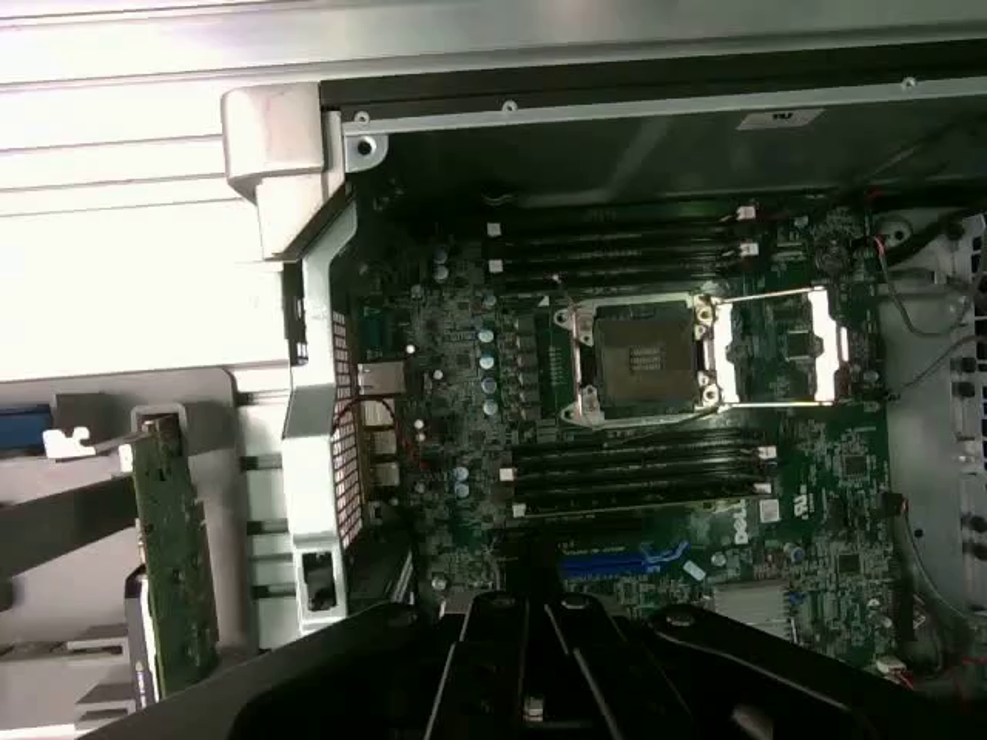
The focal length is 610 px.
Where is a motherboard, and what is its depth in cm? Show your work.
Location: (617, 386)
Edge pixels: (372, 451), (885, 430)
Apparent span = √((885 - 372)² + (451 - 430)²) = 513 px
Physical span ≈ 30.2 cm
Depth = focal length × physical span / apparent span = 610 × 30.2 / 513 = 35.9 cm
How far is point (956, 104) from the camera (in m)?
0.240
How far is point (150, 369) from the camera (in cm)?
37.0
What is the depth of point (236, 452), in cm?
36.7
